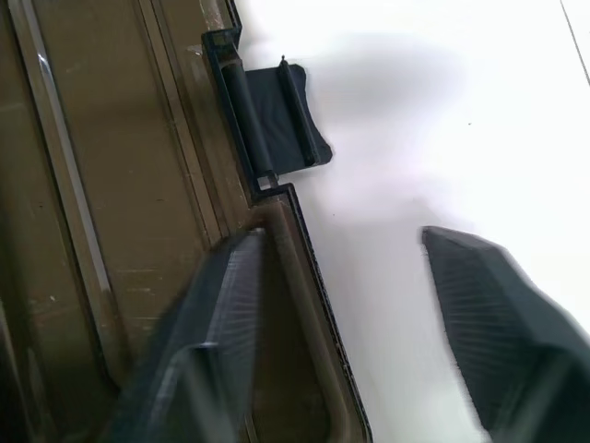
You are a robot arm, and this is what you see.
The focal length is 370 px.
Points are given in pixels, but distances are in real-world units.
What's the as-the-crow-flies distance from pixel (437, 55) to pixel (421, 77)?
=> 1.2 centimeters
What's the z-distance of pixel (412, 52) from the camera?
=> Approximately 13.3 centimeters.
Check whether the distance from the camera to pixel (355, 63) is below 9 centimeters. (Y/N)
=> N.
